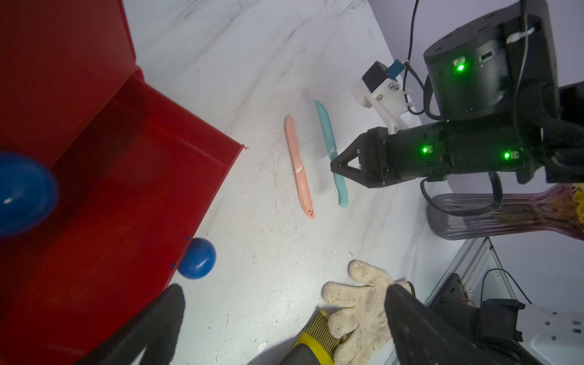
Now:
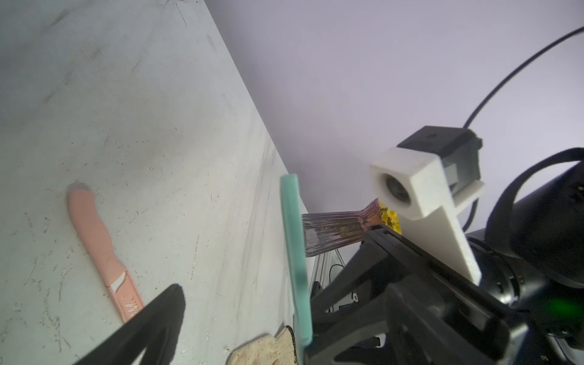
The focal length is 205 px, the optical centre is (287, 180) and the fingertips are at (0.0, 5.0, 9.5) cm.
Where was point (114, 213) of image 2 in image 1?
[301, 135]
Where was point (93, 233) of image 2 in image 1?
[292, 140]
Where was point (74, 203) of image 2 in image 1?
[286, 124]
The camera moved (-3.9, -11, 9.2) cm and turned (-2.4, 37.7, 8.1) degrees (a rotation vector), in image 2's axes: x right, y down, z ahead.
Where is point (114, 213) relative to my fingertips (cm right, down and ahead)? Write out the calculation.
Match in image 1: (301, 135)
Lens distortion: small, but non-square pixels can throw off triangulation
Depth ~ 21.4 cm
Right of the camera ~ -18.1 cm
Down from the camera ~ 3.2 cm
From the fingertips = (right, down, depth) - fingertips = (-18.1, 3.2, 21.4) - (0.0, 5.0, 9.5) = (-18.1, -1.8, 11.9) cm
Is that point where the fingertips would close? no
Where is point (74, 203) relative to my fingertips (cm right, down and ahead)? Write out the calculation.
Match in image 1: (286, 124)
Lens distortion: small, but non-square pixels can throw off triangulation
Depth ~ 18.3 cm
Right of the camera = (x - centre x) * depth / focal length = (74 - 287) * 18.3 / 205 = -19.0 cm
Down from the camera = (y - centre y) * depth / focal length = (203 - 180) * 18.3 / 205 = 2.1 cm
From the fingertips = (right, down, depth) - fingertips = (-19.0, 2.1, 18.3) - (0.0, 5.0, 9.5) = (-19.0, -2.9, 8.8) cm
Is that point where the fingertips would close? no
